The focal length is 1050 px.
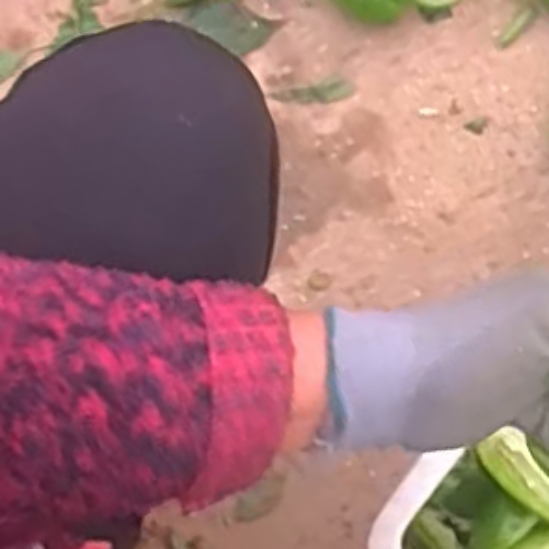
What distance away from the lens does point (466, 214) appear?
2.940 feet

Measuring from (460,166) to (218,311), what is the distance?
0.530 meters

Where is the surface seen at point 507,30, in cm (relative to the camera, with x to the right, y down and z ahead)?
(20.8, -21.8, 92.2)

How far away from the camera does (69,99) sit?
47.0 cm

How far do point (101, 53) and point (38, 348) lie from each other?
150mm

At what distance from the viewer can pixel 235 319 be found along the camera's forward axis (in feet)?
1.360

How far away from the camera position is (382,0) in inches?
35.22

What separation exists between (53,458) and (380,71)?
2.028ft

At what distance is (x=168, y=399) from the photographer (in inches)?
15.72

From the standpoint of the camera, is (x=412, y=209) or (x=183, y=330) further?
(x=412, y=209)

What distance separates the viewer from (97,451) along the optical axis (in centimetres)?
40.2

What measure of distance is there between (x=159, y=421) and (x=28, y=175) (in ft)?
0.445

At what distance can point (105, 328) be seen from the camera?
398 millimetres

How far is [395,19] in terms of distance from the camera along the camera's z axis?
935mm

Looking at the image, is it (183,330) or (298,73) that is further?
(298,73)

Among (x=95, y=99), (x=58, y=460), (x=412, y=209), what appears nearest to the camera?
(x=58, y=460)

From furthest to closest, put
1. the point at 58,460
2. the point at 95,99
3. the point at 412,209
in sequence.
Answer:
the point at 412,209, the point at 95,99, the point at 58,460

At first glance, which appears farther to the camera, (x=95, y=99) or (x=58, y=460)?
(x=95, y=99)

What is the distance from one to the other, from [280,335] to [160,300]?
0.048m

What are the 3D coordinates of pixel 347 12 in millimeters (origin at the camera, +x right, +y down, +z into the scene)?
(65, -237, 941)

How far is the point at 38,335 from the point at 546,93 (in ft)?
2.087

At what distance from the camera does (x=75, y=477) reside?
1.326 feet

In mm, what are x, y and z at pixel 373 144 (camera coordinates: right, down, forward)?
(86, -114, 916)
